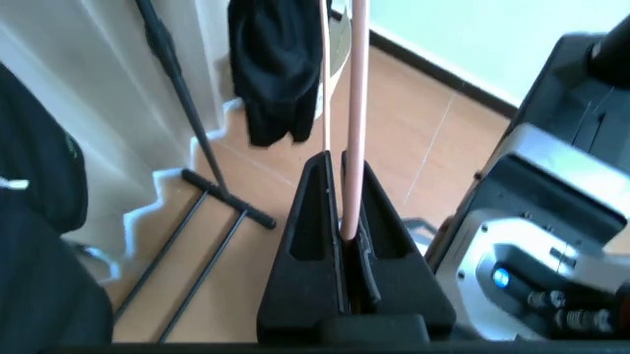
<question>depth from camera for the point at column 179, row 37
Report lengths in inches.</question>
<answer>Close to 33 in.</answer>
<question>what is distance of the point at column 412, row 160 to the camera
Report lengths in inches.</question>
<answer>Somewhere near 55 in.</answer>
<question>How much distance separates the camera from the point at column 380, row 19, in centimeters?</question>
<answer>Somewhere near 149 cm.</answer>
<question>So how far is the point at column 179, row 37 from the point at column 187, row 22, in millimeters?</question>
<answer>They're about 49 mm apart.</answer>
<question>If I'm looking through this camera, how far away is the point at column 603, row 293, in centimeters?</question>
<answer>Its depth is about 30 cm.</answer>
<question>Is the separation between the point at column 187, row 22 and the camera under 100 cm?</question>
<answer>Yes.</answer>
